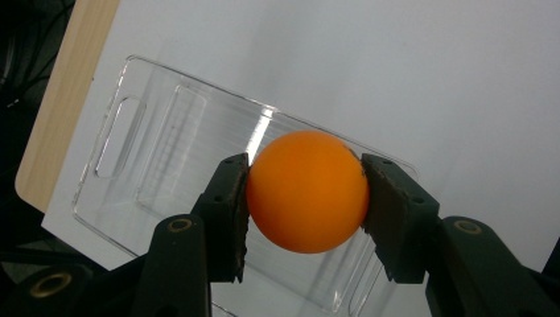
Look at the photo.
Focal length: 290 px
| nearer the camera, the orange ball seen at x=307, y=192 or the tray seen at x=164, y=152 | the orange ball |
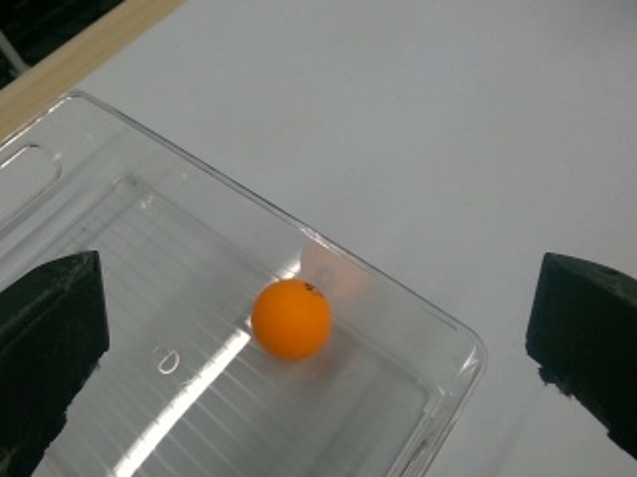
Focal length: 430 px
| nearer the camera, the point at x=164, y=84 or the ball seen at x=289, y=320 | the ball seen at x=289, y=320 |
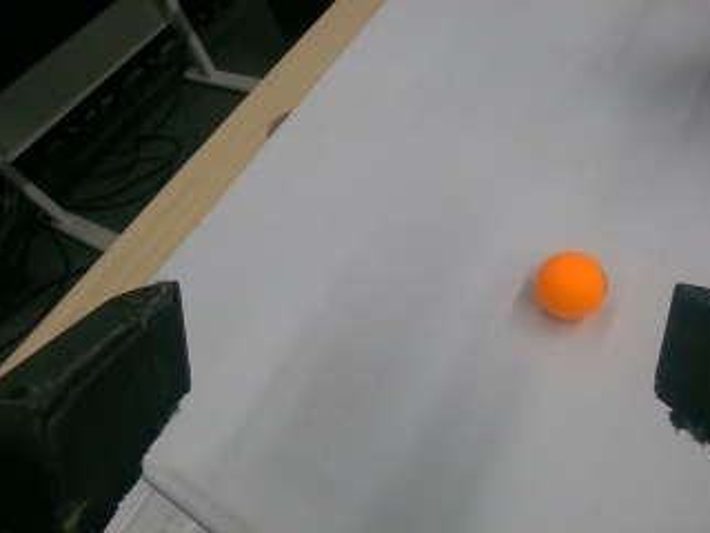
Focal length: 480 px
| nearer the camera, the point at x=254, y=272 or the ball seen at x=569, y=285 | the ball seen at x=569, y=285 |
